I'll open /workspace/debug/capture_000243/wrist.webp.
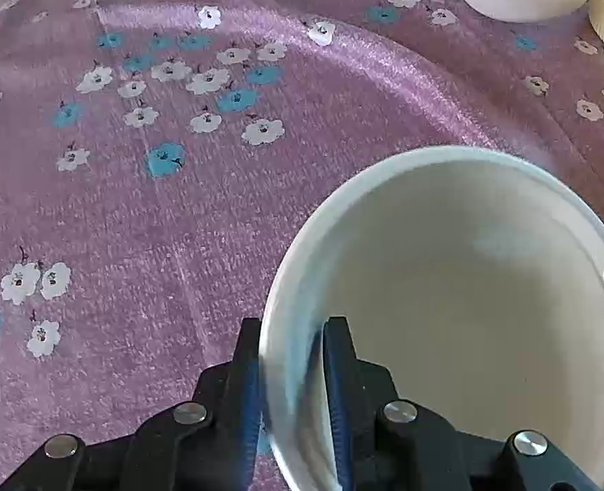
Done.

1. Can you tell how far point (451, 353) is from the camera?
147 mm.
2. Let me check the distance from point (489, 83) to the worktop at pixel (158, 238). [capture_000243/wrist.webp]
209 mm.
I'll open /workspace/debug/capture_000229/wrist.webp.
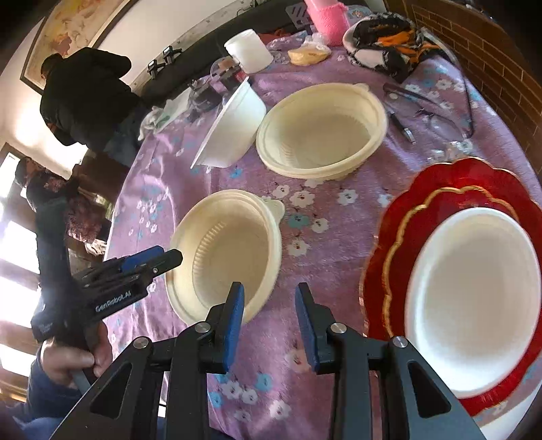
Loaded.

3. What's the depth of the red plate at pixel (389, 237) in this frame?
134 mm.
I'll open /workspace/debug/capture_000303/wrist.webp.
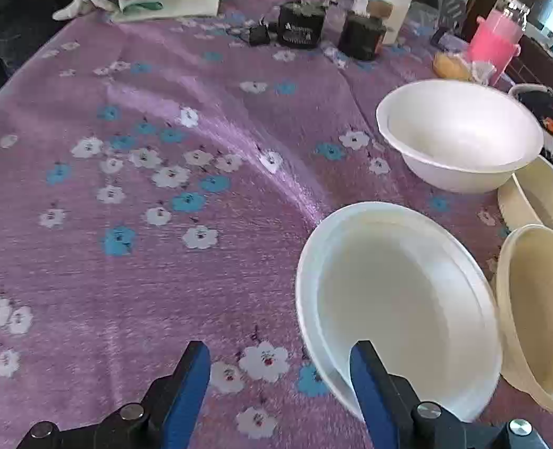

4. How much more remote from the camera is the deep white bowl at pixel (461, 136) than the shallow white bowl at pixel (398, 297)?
101 mm.
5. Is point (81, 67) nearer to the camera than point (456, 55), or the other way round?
Point (81, 67).
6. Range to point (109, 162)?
230 mm.
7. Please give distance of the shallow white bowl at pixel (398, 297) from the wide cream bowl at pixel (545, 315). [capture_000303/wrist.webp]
170 mm.
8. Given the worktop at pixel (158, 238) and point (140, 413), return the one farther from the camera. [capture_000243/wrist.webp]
The worktop at pixel (158, 238).
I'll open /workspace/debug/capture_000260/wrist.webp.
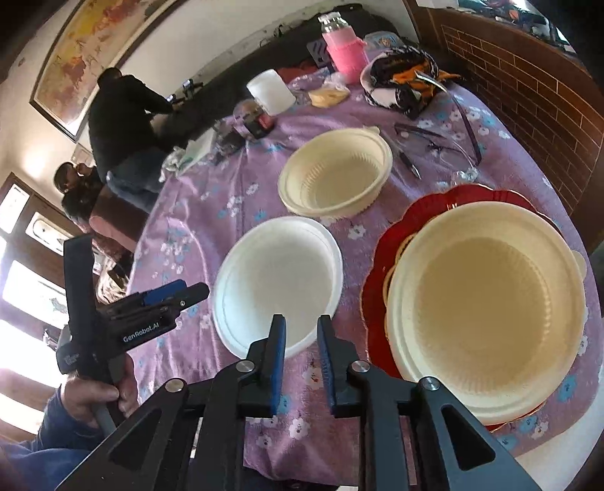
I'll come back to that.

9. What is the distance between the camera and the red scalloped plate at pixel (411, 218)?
189 mm.
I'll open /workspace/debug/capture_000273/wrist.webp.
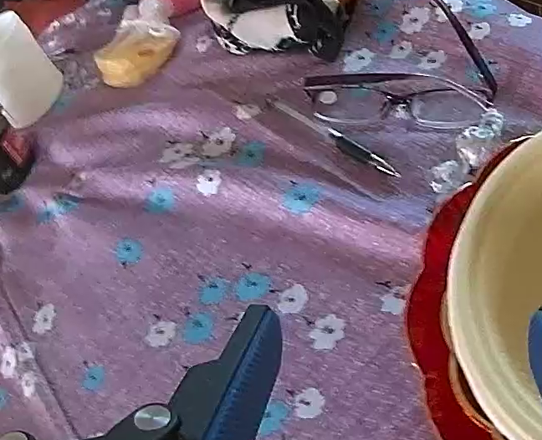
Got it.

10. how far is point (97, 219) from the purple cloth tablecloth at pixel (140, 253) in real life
62 mm.
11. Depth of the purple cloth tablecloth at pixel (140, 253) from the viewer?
360 mm.
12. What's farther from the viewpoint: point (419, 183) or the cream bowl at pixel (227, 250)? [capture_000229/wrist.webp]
The cream bowl at pixel (227, 250).
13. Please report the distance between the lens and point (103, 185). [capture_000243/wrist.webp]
210 mm.
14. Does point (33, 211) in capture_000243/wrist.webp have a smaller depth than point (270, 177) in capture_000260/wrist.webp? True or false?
True.
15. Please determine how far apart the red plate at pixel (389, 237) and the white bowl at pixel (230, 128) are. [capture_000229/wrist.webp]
193 mm.
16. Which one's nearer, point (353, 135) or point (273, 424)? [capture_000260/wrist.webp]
Point (273, 424).
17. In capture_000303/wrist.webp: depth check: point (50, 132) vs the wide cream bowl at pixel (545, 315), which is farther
Point (50, 132).
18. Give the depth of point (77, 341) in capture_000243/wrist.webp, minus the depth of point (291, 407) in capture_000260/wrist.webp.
-28 mm.
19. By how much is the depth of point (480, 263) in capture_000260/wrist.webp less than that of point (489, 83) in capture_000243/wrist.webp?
92 mm.
